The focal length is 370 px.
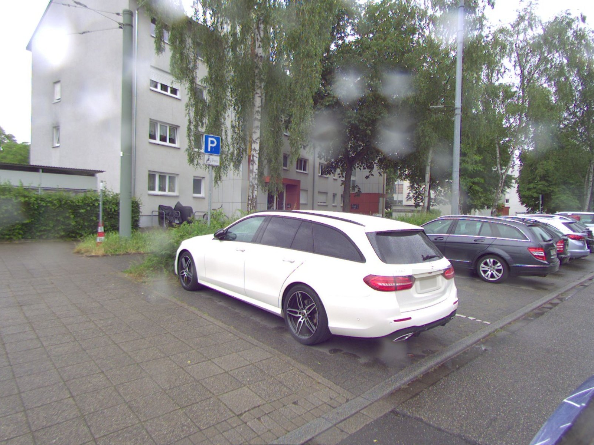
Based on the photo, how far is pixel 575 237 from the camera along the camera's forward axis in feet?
38.7

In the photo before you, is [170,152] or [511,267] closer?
[511,267]

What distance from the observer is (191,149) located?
38.9ft

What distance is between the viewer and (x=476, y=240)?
8795 mm

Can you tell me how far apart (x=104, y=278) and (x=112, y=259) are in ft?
6.95

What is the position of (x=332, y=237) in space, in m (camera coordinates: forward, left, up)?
(4.25, -0.40, -0.16)

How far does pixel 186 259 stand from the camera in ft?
21.3

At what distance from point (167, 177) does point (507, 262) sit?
16998 millimetres

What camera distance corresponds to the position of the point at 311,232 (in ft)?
14.7

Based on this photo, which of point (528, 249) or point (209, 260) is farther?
point (528, 249)

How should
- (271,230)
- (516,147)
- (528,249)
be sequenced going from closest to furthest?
(271,230)
(528,249)
(516,147)

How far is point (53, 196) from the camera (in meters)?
11.6

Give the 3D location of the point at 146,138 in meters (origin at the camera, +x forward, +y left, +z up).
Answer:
(18.68, 7.81, 4.16)

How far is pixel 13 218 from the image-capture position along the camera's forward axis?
10.9m

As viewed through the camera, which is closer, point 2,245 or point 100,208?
point 2,245

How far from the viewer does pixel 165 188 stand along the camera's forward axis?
20.1m

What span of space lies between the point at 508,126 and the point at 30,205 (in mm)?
33206

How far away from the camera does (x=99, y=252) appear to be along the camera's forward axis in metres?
9.03

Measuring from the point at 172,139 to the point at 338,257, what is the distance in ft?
65.7

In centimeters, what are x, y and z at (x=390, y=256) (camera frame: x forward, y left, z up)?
(382, -95, -33)

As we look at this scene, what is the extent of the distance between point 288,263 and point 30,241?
10553 mm

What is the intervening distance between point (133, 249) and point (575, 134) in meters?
34.3

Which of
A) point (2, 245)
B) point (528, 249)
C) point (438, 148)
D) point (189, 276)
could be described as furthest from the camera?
point (438, 148)
